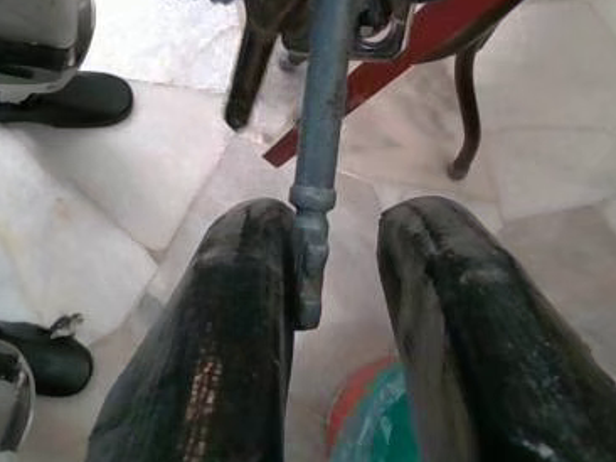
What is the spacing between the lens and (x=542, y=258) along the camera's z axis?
88.6 cm

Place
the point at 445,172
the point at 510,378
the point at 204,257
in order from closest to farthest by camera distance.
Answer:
1. the point at 510,378
2. the point at 204,257
3. the point at 445,172

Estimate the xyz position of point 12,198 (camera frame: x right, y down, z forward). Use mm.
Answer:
(-328, -37, 757)

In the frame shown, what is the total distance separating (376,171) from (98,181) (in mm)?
338

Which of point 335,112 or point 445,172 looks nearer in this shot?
point 335,112

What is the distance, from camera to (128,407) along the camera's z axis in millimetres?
61

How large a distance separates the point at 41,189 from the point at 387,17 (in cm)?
73.4

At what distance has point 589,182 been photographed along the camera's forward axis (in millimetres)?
912

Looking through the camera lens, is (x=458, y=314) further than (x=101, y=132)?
No

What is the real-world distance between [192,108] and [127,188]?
12.4 centimetres

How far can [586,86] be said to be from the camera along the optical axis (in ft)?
3.060

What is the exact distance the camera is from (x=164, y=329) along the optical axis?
6.8 centimetres

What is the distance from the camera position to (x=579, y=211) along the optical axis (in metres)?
0.903

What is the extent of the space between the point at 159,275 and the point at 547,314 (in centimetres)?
73.6

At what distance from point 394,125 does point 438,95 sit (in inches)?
3.07

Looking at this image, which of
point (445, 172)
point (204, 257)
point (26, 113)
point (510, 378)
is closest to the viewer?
point (510, 378)

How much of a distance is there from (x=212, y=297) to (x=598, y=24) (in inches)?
40.41

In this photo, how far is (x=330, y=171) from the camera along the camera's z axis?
0.330 feet

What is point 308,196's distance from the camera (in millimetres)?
98

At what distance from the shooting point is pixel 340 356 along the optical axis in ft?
2.680

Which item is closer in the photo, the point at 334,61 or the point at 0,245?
the point at 334,61

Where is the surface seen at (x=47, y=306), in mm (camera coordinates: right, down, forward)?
(-283, 81, 749)

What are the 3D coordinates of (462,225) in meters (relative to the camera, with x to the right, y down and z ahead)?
(0.020, -0.001, 0.089)
